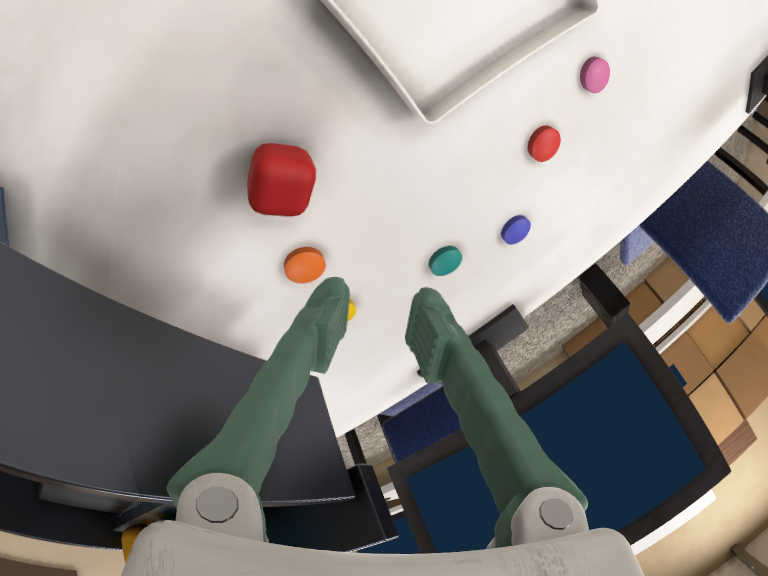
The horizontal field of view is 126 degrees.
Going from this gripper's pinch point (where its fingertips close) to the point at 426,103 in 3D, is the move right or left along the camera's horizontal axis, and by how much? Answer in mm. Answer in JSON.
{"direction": "right", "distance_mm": 40}

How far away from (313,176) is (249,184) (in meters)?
0.049

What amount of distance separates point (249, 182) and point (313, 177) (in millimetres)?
49

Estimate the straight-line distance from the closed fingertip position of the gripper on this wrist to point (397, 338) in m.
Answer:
0.370

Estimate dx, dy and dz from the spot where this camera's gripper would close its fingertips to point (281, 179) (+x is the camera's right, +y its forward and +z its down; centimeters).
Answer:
(-7.0, 5.7, -9.0)

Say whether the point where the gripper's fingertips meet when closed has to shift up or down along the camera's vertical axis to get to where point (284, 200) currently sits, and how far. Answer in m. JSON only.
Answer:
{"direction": "up", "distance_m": 0.077}

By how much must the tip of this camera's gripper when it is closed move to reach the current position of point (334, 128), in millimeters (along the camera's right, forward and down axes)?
(-38, 92, -145)

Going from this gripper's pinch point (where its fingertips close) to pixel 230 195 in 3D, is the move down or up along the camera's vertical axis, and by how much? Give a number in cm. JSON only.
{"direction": "up", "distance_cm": 9.3}

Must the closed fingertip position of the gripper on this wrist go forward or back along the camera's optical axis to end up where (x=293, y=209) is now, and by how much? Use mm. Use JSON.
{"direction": "forward", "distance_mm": 79}

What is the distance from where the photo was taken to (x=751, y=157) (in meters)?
2.071

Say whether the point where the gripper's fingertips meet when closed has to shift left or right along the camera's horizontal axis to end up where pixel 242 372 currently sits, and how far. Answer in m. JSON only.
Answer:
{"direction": "left", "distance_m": 0.078}

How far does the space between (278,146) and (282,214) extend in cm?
5.3

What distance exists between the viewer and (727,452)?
1967mm

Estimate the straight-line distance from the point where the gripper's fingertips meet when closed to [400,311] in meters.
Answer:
0.315

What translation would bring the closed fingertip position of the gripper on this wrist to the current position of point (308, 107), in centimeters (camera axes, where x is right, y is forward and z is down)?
(-5.7, 7.0, -15.5)

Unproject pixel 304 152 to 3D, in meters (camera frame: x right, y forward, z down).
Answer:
(-0.062, 0.254, -0.106)

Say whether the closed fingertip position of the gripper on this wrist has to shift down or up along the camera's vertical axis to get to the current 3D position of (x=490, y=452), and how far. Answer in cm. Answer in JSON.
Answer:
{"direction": "down", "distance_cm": 3.9}

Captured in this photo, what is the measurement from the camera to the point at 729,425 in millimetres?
1968

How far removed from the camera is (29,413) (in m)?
0.070

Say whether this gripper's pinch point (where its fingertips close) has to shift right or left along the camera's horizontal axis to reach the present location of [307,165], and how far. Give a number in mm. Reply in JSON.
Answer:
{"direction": "left", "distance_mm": 53}
